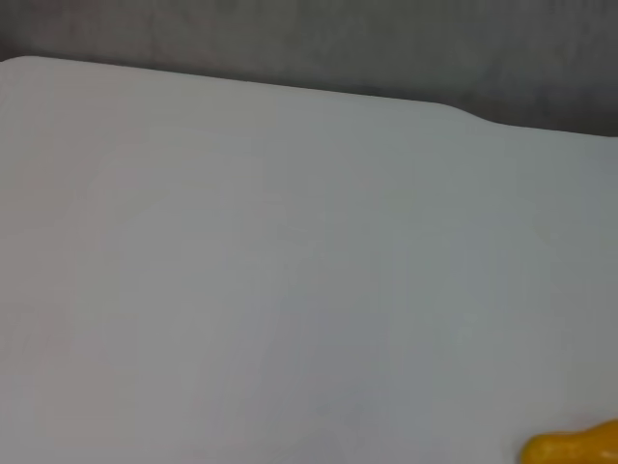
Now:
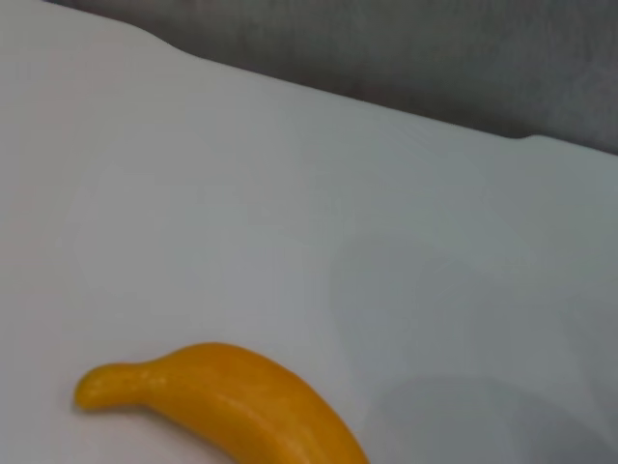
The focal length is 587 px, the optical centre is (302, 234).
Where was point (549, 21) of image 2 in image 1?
out of view
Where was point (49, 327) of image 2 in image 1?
[472, 405]
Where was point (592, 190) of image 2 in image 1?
out of view
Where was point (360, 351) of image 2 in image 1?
out of view
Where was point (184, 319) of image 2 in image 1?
[575, 400]
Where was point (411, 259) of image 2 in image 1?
out of view
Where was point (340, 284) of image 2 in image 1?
out of view
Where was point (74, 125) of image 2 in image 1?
[433, 220]
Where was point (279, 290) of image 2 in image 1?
out of view
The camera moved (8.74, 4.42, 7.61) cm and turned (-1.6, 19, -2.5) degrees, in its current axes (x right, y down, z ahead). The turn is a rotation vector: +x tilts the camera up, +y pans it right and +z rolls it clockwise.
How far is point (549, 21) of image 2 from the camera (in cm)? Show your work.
Match in image 1: out of view, so can't triangulate
Estimated depth ≈ 51.8 cm
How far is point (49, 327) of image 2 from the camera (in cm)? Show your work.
Match in image 1: (472, 405)
Lens distortion: small
Without the rotation = (472, 405) rotated by (1.6, -19, 2.5) degrees = (265, 384)
Disparity in x = 265 − 49 = 216 px
Pixels from centre = 265 − 302 = -37 px
Depth = (focal length × move right − pixels from centre × move ahead) ÷ disparity = (587 × 8.74 − (-37) × 7.61) ÷ 216 = (5130.38 − (-281.57)) ÷ 216 = 5411.95 ÷ 216 = 25.1 cm
